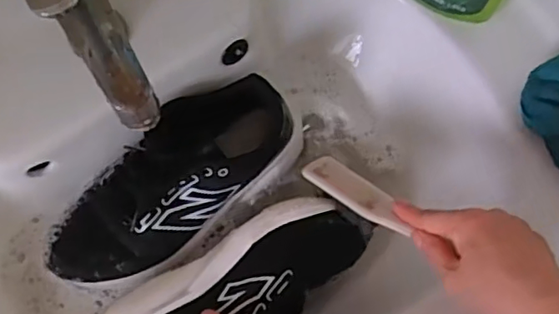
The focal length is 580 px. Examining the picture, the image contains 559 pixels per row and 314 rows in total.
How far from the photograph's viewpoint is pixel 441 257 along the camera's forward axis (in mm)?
425

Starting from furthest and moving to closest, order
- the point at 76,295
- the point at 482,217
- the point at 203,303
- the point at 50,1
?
the point at 76,295, the point at 203,303, the point at 482,217, the point at 50,1

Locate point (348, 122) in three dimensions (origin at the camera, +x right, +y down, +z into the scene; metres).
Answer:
(0.073, -0.037, 0.620)

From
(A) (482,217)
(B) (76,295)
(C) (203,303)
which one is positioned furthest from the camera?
(B) (76,295)

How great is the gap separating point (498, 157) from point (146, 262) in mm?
337

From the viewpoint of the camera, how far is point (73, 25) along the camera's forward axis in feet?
1.21

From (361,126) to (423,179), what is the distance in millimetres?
86

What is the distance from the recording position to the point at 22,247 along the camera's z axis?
574 millimetres

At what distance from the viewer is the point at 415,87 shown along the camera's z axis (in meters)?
0.58

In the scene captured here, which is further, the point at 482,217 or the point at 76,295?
the point at 76,295

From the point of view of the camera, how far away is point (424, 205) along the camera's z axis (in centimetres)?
58.5

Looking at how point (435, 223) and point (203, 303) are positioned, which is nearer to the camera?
point (435, 223)

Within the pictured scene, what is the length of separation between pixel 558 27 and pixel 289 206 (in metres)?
0.30

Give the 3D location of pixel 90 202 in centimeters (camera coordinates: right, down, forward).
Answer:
(-17.8, 4.3, 54.8)

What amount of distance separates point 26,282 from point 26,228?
0.06 m

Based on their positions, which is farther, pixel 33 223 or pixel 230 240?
pixel 33 223

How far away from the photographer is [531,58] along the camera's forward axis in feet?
1.83

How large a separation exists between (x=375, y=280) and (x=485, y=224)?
154 millimetres

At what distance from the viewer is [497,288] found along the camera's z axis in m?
0.38

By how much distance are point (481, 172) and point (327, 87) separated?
7.20 inches

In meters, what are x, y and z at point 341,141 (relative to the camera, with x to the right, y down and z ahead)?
(0.064, -0.016, 0.599)

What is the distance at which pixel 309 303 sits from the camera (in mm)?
546

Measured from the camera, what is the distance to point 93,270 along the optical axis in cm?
53.4
